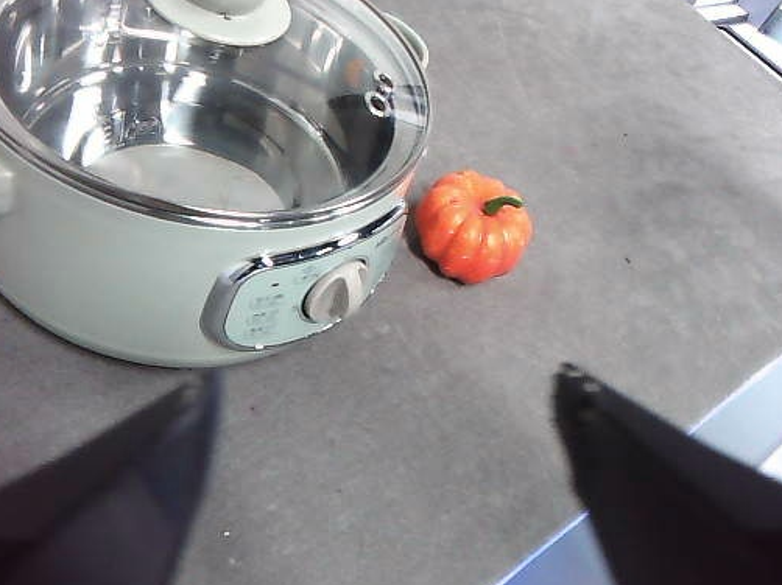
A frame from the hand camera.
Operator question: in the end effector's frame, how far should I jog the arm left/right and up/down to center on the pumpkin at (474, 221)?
Right by 6 cm, then down by 8 cm
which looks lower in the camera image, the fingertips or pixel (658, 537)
Pixel (658, 537)
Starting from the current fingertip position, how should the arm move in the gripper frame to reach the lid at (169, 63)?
Left by 14 cm, then up by 2 cm, then forward by 34 cm
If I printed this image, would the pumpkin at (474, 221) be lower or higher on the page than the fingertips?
Higher
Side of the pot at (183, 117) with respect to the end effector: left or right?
Left
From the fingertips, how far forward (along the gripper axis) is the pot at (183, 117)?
Around 36 cm
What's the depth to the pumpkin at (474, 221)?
Around 49 cm
